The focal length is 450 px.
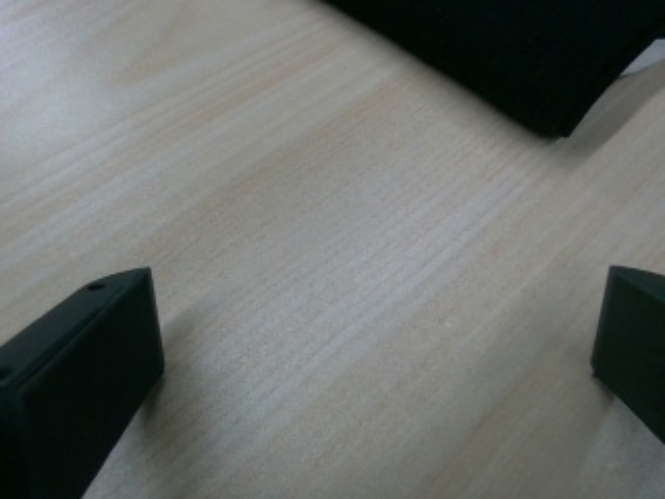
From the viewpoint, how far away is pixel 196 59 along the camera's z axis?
0.147m

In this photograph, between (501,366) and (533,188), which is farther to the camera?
(533,188)

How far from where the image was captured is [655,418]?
0.241ft

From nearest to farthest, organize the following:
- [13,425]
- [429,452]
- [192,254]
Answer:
[13,425], [429,452], [192,254]

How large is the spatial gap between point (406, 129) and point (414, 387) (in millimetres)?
74

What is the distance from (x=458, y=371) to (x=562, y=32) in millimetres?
96

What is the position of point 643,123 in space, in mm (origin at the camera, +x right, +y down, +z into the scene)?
(95, -38, 134)

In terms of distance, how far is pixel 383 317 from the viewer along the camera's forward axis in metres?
0.107

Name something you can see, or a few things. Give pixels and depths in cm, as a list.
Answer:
- black cloth [543,63]: 12.2 cm

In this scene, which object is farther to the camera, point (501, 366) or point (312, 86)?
point (312, 86)

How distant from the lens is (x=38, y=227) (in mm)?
118

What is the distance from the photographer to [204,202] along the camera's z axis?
0.398ft

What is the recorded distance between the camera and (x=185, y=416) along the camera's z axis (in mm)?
97

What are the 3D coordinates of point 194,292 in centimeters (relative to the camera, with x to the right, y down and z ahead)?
(-3.3, 1.0, 11.0)

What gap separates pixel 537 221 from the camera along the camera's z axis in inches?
4.67

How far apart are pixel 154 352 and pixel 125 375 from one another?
0.011 metres

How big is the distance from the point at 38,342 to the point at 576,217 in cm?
12.2

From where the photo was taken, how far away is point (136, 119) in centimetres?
13.5
